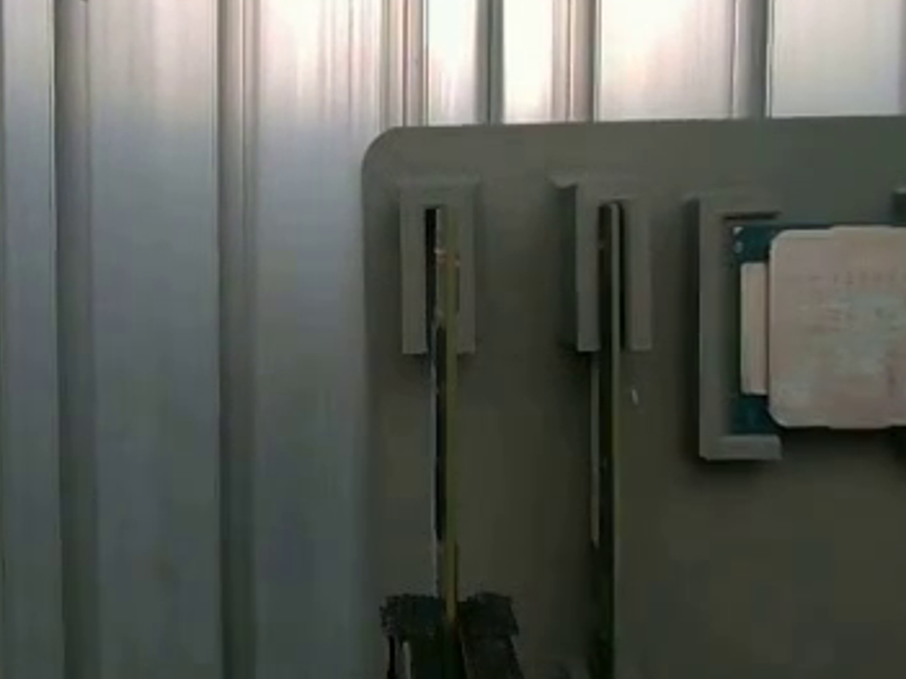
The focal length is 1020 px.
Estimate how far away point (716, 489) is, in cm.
23.3
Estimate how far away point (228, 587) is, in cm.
24.8
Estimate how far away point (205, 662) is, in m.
0.249
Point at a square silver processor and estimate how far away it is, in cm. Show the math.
Pixel: (853, 311)
Edge pixels: (855, 228), (855, 427)
Size in pixels = 427 - 228 = 199 px
Physical size: about 4.3 cm
Distance = focal length * physical size / size in pixels = 1020 * 4.3 / 199 = 22.0 cm
